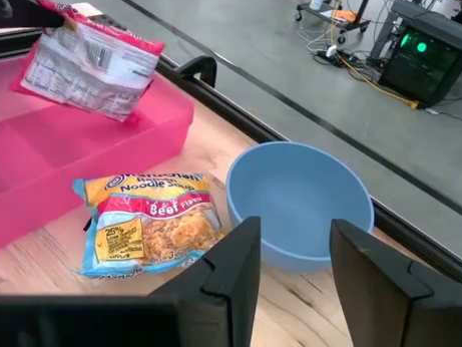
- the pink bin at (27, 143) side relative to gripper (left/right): left
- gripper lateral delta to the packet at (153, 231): left 110 mm
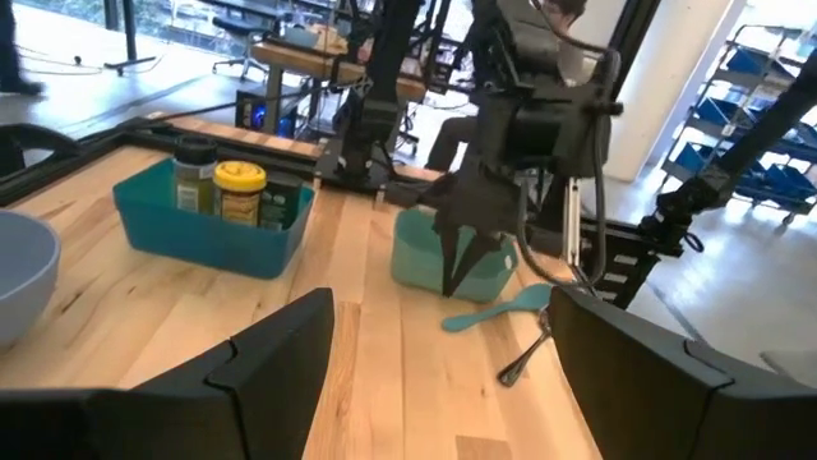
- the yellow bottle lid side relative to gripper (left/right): left
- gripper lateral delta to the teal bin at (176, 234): left 254 mm
